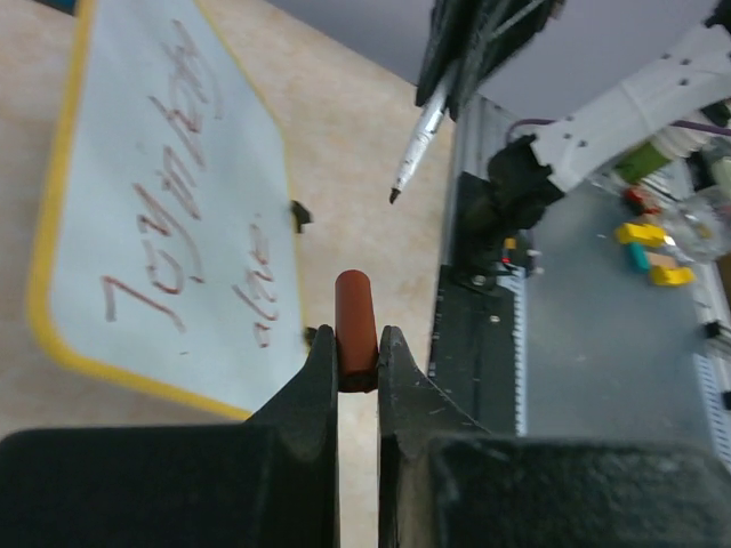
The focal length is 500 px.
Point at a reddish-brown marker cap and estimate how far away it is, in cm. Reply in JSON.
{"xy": [356, 339], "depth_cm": 13.1}
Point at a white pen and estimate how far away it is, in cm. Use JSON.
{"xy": [434, 109], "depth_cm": 22.4}
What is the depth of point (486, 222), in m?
0.62
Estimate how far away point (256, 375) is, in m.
0.34
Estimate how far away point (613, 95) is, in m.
0.50
